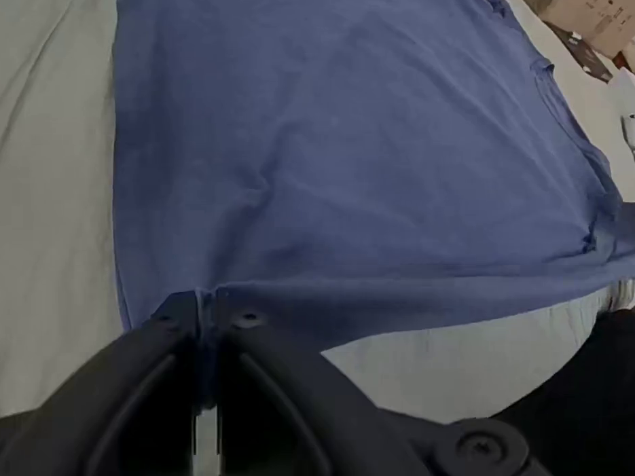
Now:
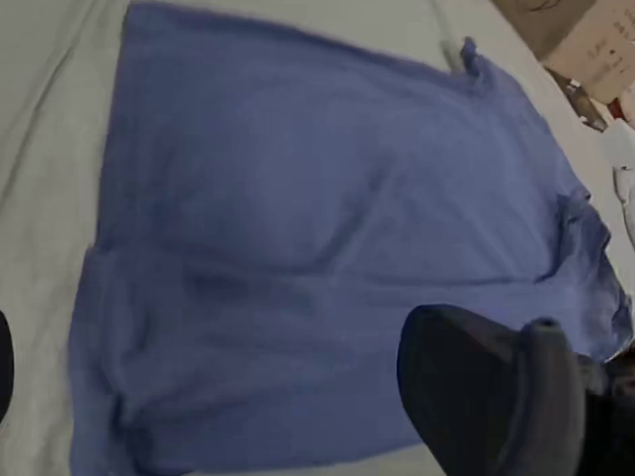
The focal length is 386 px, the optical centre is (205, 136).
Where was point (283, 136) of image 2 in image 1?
[274, 77]
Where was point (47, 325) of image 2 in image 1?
[44, 263]
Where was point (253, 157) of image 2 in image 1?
[245, 97]
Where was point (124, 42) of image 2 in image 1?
[114, 4]
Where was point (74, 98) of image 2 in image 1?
[68, 55]
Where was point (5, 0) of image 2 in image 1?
out of view
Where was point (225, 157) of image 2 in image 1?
[216, 98]
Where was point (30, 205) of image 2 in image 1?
[28, 151]
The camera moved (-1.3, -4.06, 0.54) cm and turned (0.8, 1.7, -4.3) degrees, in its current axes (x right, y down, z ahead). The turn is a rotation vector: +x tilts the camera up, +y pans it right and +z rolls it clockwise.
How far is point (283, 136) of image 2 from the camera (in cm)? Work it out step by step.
Match in image 1: (274, 77)
Lens distortion: small
Without the rotation = (274, 77) rotated by (-0.8, -1.7, 4.3) degrees = (266, 88)
Parallax in y = 88 − 136 = -48 px
Pixels from centre = 88 − 136 = -48 px
Depth = (focal length × move down − pixels from centre × move ahead) ÷ parallax = (386 × (-4.06) − (-48) × 0.54) ÷ (-48) = (-1567.16 − (-25.92)) ÷ (-48) = -1541.24 ÷ (-48) = 32.1 cm
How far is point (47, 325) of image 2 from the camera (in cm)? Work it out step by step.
Match in image 1: (44, 263)
Lens distortion: too large to triangulate
Depth ≈ 19.4 cm
